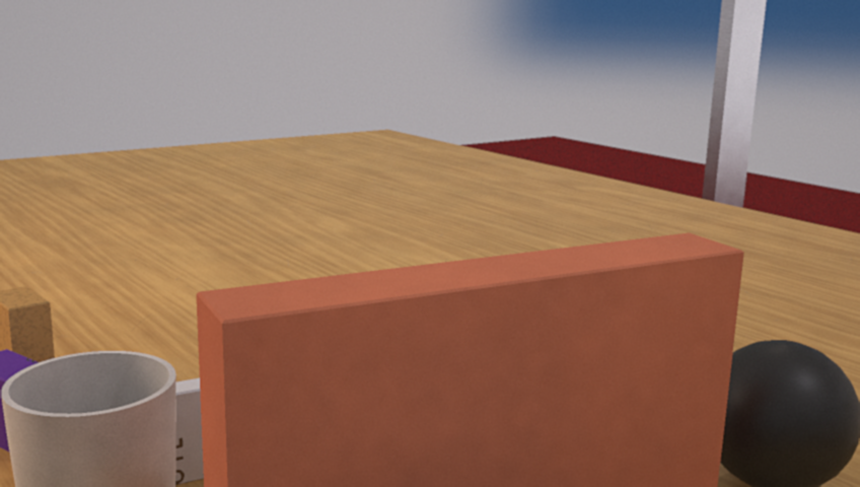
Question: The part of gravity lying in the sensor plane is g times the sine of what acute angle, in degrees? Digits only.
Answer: 75

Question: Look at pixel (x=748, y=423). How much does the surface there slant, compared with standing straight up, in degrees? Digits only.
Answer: 14

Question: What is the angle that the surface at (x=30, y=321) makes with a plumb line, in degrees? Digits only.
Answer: 0

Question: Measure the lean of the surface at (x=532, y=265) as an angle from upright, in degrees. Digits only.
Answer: 90

